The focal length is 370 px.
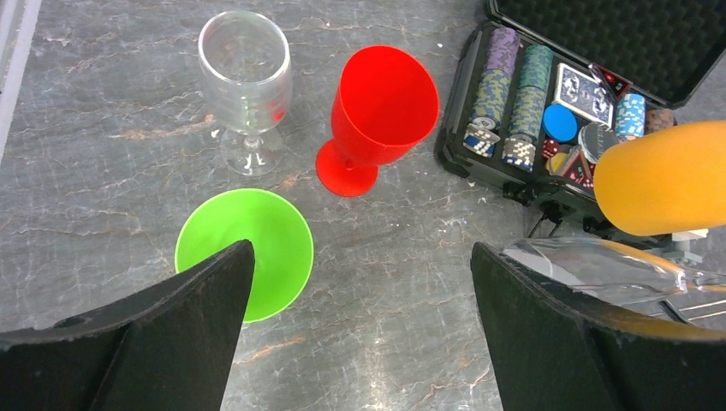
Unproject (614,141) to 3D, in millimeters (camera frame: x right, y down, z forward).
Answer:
(319, -84, 477)

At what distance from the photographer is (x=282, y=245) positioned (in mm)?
254

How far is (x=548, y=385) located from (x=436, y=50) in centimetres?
49.6

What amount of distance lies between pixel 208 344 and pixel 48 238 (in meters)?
0.344

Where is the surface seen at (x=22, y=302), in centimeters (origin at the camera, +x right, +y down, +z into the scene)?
(-30.7, 8.5, 32.5)

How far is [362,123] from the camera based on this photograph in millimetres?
365

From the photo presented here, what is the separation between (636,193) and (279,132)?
345 millimetres

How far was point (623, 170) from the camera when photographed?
0.281 m

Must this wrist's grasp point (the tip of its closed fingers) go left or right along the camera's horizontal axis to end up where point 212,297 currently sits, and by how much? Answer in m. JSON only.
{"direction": "left", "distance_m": 0.044}

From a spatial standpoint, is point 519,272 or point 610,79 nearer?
point 519,272

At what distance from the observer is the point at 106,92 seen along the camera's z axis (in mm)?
383

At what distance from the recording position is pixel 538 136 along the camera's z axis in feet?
1.470

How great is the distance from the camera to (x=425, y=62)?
19.69 inches

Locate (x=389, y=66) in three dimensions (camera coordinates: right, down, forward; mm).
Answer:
(17, -116, 305)

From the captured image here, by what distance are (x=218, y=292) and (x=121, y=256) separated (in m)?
0.308

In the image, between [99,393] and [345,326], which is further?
[345,326]

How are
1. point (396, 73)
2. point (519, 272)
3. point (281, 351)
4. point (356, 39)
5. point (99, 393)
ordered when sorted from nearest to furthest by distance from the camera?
point (99, 393)
point (519, 272)
point (396, 73)
point (281, 351)
point (356, 39)

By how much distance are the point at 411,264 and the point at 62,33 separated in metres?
0.449

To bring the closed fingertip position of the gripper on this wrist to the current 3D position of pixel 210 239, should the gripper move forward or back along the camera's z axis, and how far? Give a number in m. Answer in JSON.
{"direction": "forward", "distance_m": 0.092}

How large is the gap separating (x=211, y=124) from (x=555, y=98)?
419mm

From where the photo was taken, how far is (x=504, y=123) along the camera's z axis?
44.6cm

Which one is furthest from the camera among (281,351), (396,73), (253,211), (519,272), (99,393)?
(281,351)

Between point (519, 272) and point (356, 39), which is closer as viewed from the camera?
point (519, 272)

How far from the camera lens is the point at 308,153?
1.400ft

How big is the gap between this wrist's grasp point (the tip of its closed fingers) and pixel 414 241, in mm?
294

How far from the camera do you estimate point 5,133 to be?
1.150 feet

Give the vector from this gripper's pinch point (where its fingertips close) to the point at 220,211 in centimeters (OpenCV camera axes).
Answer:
(-9.5, -1.6, 9.2)
